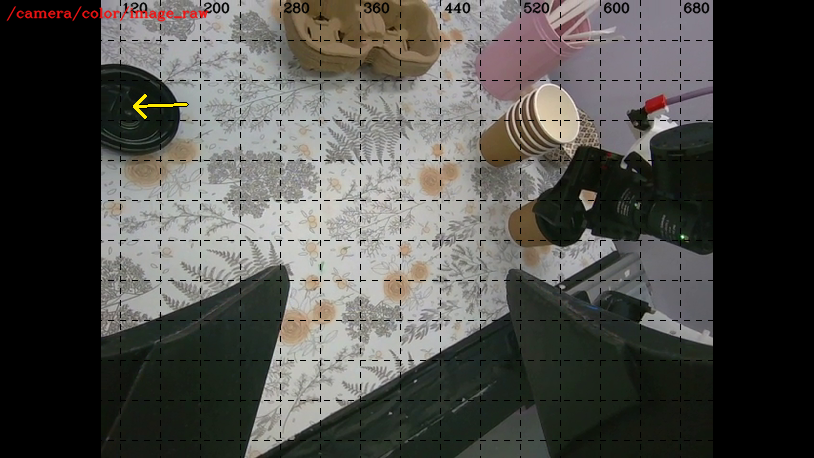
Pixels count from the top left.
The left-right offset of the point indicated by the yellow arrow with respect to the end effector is 28.2 cm to the left.
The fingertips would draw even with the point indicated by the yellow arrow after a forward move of 27.2 cm.
